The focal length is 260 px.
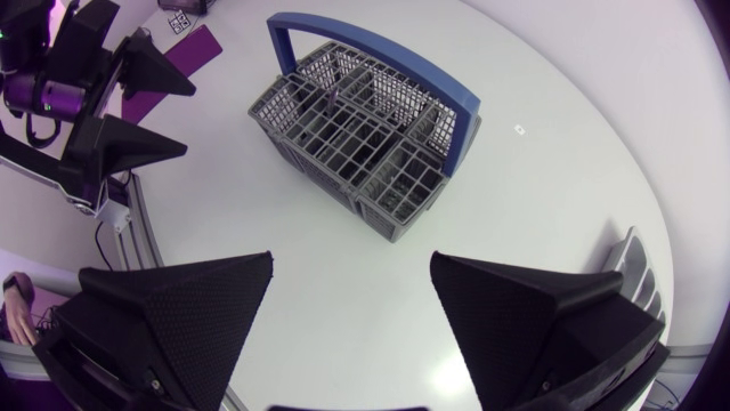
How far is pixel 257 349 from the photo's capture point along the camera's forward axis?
0.288 metres

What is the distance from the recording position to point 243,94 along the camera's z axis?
43.9 centimetres

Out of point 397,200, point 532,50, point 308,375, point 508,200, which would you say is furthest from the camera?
point 532,50

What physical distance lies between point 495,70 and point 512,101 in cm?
8.0

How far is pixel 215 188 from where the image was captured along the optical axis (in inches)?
14.77

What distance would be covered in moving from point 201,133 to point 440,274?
1.570ft

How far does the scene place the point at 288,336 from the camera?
0.964 feet

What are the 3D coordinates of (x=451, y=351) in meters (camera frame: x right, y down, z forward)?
(0.123, 0.202, 0.270)

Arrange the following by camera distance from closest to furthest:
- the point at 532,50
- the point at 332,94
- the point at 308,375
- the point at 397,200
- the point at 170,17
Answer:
the point at 397,200
the point at 332,94
the point at 308,375
the point at 532,50
the point at 170,17

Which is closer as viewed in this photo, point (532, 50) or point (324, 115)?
point (324, 115)

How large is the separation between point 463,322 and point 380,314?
9.59 inches

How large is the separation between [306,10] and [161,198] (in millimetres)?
539

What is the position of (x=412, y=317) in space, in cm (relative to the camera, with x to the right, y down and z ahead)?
(7.2, 15.6, 29.1)

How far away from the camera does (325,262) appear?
324 millimetres

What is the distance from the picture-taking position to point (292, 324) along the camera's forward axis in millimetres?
299

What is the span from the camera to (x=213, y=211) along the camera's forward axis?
362 mm

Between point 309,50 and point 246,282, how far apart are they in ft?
1.636

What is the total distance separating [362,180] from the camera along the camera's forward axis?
0.234 meters

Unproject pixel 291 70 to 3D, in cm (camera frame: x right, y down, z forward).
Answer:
(-7.3, -14.2, 27.3)

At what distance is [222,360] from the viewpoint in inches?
2.37

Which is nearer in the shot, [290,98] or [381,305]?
[290,98]

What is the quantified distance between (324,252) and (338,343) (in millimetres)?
120

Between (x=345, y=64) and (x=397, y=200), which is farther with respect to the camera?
(x=345, y=64)
